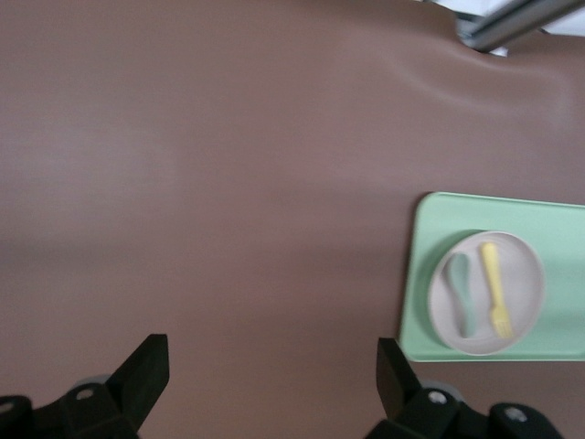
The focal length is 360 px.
Seen from the camera, of pixel (144, 112) and pixel (252, 419) the further one is pixel (252, 419).
The depth of pixel (376, 85) is 49.9 centimeters.
Measured in 3D, the distance from pixel (505, 22) to pixel (252, 419) is 64.3 centimeters.
